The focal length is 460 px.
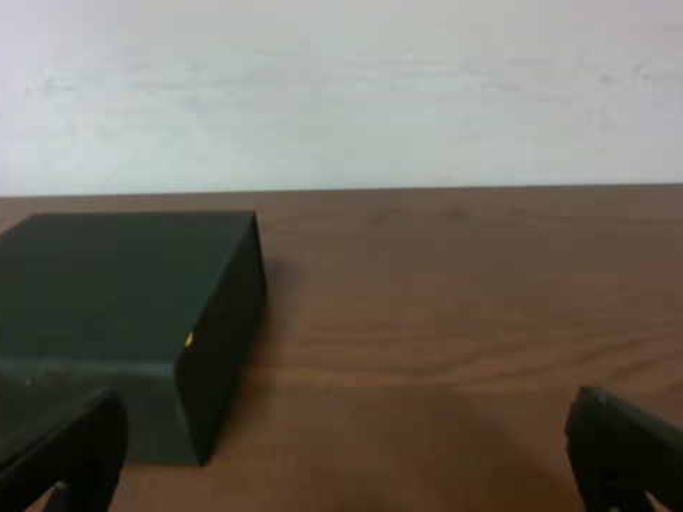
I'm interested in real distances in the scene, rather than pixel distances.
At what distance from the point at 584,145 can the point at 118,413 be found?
0.623m

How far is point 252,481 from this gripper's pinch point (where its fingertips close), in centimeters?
20.1

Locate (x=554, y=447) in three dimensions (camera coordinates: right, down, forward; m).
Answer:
(0.127, 0.114, 0.275)

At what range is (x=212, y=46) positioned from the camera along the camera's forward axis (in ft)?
1.787

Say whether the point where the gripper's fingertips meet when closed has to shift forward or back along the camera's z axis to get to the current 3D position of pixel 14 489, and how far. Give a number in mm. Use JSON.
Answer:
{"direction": "back", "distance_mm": 29}

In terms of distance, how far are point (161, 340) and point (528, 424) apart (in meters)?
0.227

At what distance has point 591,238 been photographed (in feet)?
1.581

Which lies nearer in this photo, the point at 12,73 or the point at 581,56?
the point at 581,56

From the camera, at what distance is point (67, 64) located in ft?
1.860

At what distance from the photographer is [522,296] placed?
15.84 inches

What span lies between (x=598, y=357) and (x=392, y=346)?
15.0cm

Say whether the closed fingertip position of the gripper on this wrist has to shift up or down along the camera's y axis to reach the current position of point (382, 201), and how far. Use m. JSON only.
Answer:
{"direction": "up", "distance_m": 0.104}

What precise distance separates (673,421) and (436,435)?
148mm

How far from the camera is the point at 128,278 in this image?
0.304 meters

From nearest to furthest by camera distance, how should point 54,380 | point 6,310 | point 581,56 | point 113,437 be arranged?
point 113,437, point 54,380, point 6,310, point 581,56

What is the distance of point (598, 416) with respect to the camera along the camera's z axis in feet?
0.277

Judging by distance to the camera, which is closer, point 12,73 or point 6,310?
point 6,310

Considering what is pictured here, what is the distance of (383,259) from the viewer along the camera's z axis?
1.523 feet

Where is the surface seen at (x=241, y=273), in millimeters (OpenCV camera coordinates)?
(-74, 13, 340)

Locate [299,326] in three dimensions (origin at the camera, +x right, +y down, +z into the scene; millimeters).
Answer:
(-35, 58, 382)

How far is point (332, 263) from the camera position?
1.520ft

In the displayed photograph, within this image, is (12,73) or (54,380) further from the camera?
(12,73)

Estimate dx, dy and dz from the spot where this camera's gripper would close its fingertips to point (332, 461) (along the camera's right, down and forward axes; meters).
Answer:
(-0.005, 0.087, 0.178)

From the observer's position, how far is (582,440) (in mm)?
89

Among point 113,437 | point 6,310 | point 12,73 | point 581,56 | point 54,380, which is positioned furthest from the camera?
point 12,73

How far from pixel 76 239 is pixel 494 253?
1.234 ft

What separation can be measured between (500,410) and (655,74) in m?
0.468
